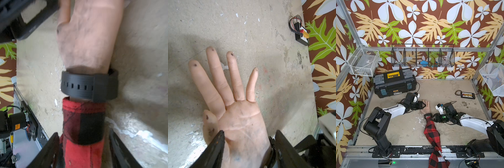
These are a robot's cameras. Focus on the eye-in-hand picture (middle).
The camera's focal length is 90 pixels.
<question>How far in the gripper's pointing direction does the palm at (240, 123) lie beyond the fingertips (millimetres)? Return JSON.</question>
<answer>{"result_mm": 28}</answer>
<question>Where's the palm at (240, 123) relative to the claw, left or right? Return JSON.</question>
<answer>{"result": "left"}</answer>
